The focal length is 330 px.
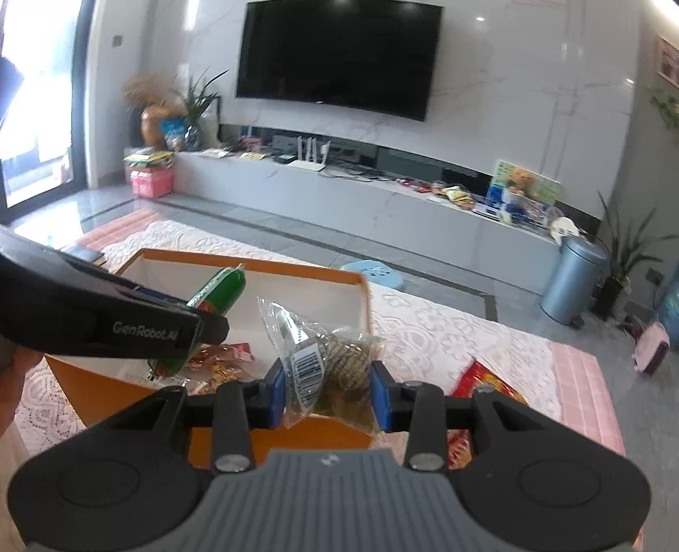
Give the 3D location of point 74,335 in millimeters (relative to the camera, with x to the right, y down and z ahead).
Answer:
(-80, 17, 75)

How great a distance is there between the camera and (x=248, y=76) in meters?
1.723

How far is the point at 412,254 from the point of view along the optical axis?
5.577 ft

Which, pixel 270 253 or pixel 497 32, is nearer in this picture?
pixel 270 253

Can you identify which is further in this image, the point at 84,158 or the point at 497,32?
the point at 84,158

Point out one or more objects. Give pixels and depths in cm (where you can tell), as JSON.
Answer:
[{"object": "red snack packet", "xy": [486, 384]}, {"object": "snack bag", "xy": [327, 363], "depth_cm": 13.1}]

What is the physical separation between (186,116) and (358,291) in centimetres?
225.9

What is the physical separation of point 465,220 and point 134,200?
2081 millimetres

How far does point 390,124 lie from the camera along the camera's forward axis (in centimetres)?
169.2

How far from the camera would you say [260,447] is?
0.736ft

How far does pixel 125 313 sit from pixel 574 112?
200.4 centimetres

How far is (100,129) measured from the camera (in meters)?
1.943

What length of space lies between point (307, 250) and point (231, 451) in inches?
60.40

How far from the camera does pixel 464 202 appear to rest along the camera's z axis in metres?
1.602

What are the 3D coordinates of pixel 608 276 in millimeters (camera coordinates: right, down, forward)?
(1549, -18, 1429)

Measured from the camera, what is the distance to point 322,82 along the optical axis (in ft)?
5.298

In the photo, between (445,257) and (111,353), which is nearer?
(111,353)

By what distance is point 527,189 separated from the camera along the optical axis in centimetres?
152.9
